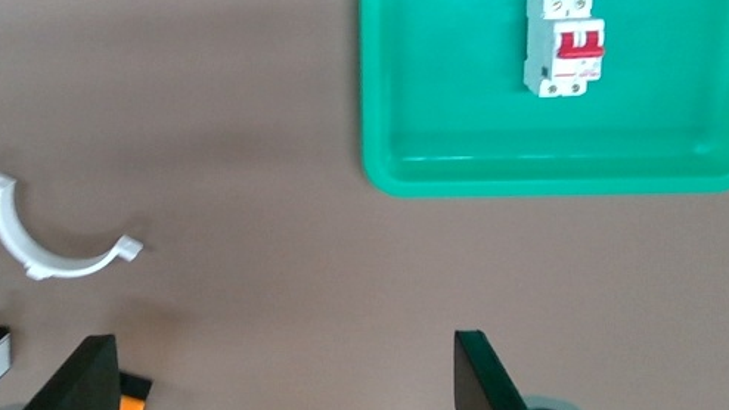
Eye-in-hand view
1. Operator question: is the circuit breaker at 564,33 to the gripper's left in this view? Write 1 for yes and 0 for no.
0
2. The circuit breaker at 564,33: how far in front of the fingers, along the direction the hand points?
0.255 m
